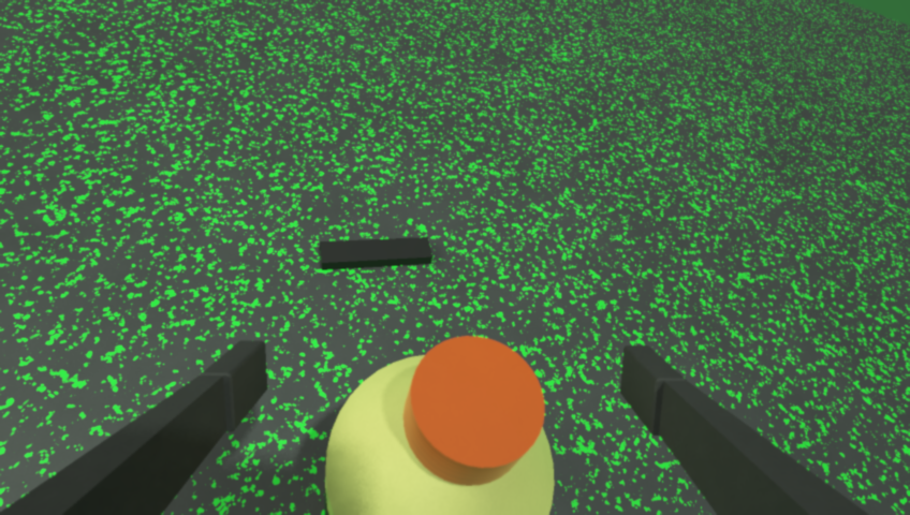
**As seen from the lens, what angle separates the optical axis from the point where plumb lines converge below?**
41°

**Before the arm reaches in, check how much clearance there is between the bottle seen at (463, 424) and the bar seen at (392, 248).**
107 millimeters

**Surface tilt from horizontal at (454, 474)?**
90°

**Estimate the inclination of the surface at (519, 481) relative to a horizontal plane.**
55°

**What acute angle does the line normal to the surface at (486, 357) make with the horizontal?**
90°

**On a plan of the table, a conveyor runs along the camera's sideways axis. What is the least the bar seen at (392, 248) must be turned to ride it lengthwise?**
13°

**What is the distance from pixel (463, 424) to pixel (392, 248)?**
201 millimeters

